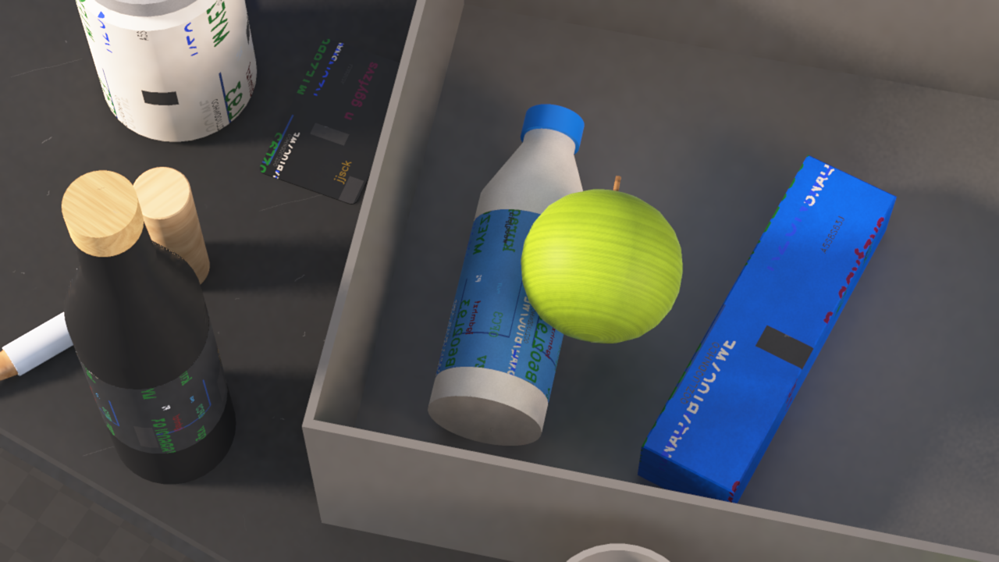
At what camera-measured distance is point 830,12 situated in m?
1.17

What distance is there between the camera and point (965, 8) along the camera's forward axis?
44.92 inches

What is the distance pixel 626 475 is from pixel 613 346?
2.66 inches

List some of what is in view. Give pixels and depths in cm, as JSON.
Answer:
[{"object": "bottle", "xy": [492, 300], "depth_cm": 109.8}, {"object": "cylinder", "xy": [172, 216], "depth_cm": 109.4}]

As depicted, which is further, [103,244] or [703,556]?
[703,556]

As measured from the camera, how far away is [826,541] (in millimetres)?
992

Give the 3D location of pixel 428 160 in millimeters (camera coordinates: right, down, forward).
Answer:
(-36, -62, 1193)

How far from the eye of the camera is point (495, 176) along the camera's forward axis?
1142 millimetres

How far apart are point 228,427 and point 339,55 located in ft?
0.73

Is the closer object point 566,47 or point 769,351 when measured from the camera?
point 769,351

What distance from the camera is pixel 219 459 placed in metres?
1.12

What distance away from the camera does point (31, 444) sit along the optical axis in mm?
1128

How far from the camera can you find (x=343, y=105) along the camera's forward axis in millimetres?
1209

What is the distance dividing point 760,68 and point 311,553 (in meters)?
0.35

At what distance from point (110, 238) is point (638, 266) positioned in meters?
0.25

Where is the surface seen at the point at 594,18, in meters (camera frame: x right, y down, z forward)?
(0.049, -0.137, 1.219)

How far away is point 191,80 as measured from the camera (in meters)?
1.15
